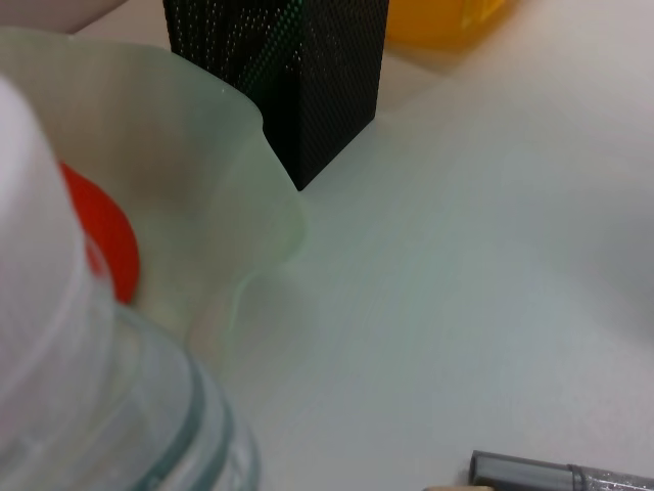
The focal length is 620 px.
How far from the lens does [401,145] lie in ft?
1.044

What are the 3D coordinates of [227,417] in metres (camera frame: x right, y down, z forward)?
(-0.032, 0.059, 0.216)

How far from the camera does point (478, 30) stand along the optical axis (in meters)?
0.392

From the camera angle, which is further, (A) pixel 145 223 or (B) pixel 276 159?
(A) pixel 145 223

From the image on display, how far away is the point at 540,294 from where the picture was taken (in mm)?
259

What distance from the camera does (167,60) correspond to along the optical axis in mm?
257

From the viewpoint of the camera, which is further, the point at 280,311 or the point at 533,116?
the point at 533,116

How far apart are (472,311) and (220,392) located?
0.105 m

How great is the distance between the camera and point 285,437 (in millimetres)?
216

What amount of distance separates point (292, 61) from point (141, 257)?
0.335ft

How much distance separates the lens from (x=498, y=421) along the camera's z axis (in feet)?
0.727

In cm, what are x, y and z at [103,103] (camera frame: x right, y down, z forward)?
(-9.3, -6.2, 27.0)

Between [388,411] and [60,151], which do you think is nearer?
[388,411]

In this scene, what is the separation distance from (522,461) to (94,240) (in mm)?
165

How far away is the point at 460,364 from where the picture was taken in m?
0.236

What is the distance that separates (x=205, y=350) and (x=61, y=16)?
0.250 meters

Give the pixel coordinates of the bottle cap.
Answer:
[32,256]

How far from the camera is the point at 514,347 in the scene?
0.242m
